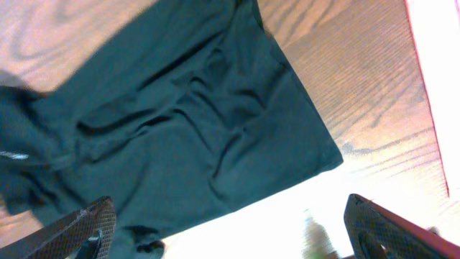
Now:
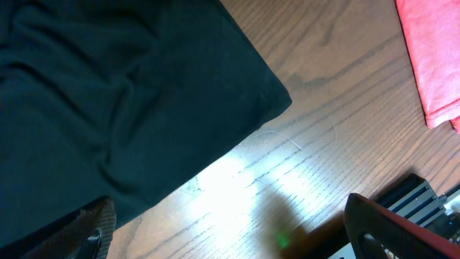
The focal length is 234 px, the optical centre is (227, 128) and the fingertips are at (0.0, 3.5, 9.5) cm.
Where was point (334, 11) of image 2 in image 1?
[383, 107]
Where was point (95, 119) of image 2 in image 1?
[213, 149]
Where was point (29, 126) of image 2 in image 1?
[173, 146]
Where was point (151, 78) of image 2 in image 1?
[254, 131]
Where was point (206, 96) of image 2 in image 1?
[286, 147]
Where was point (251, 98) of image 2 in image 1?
[315, 154]
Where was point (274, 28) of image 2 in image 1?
[338, 112]
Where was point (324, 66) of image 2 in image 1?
[370, 141]
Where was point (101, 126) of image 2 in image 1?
[216, 154]
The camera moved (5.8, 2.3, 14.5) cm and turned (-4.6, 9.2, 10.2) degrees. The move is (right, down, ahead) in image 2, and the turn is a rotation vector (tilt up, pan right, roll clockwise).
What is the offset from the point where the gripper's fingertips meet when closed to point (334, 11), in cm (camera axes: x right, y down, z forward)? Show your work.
In image 1: (383, 107)
Lens distortion: small
Corrected for the turn = (383, 107) rotated by (4.6, -9.2, -10.2) degrees = (328, 68)
Shift in y = 68 - 11 = 57 px
Pixels from centre = 68 - 128 = -60 px
Depth = (focal length · move down - pixels from centre · move ahead) / shift = (234 · 2.3 - (-60) · 14.5) / 57 = (538.2 - (-870)) / 57 = 1408.2 / 57 = 24.7 cm
Right of the camera ≈ 11.4 cm
Down from the camera ≈ -12.5 cm
From the fingertips = (right, down, depth) - fingertips = (11.4, -12.5, 24.7) - (0.0, 3.5, 9.5) = (11.4, -16.0, 15.2) cm
Between the fingers? no
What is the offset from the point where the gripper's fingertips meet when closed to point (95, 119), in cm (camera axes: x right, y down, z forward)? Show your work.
In image 1: (213, 149)
Lens distortion: small
Corrected for the turn = (213, 149) rotated by (4.6, -9.2, -10.2) degrees = (177, 136)
Shift in x = 177 - 95 = 82 px
Pixels from centre = 177 - 227 = -50 px
Depth = (focal length · move right - pixels from centre · move ahead) / shift = (234 · 5.8 - (-50) · 14.5) / 82 = (1357.2 - (-725)) / 82 = 2082.2 / 82 = 25.4 cm
Right of the camera ≈ -14.5 cm
Down from the camera ≈ -1.0 cm
From the fingertips = (right, down, depth) - fingertips = (-14.5, -1.0, 25.4) - (0.0, 3.5, 9.5) = (-14.5, -4.5, 15.9) cm
Between the fingers? no
